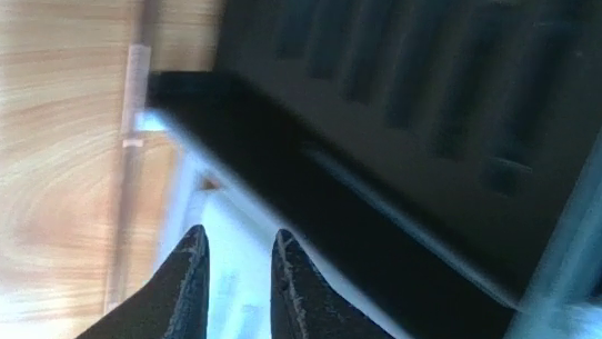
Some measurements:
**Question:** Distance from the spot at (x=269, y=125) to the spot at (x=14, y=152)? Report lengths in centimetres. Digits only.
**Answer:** 7.1

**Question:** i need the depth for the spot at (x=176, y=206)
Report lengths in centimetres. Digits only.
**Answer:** 23.5

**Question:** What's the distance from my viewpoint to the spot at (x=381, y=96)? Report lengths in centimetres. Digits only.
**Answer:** 17.4

